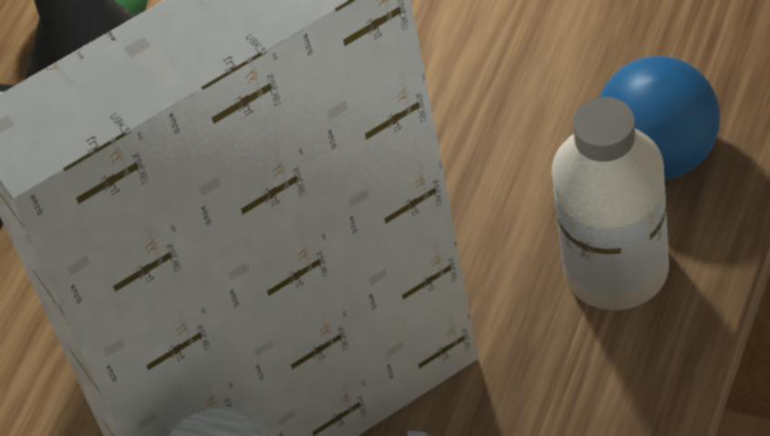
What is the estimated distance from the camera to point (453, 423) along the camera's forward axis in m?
1.148

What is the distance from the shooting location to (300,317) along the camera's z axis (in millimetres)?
1048

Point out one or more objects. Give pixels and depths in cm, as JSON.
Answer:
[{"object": "bottle", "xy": [611, 208], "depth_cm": 110.3}]

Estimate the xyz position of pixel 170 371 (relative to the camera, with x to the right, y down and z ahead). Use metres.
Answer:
(-0.098, 0.070, 1.017)

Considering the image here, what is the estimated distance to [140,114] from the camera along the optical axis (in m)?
0.895

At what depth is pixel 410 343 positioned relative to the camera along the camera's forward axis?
1.120 meters

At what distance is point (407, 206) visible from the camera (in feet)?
3.402

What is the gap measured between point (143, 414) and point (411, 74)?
0.205 m

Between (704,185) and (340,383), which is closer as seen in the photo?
(340,383)

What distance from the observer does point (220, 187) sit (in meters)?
0.948

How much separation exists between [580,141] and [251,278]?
7.35 inches

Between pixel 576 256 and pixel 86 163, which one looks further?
pixel 576 256

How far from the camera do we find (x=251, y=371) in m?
1.055

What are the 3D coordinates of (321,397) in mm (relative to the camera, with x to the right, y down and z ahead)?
(-31, 89, 1106)

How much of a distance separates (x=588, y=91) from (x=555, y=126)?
0.101 feet

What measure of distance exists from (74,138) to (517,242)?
0.374m

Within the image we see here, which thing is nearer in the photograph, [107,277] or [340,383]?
[107,277]

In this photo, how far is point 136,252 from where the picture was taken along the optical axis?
3.100 feet
